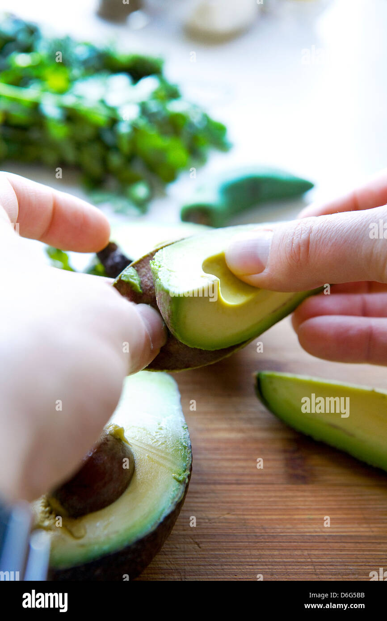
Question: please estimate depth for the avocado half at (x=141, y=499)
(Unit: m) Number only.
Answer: 0.286

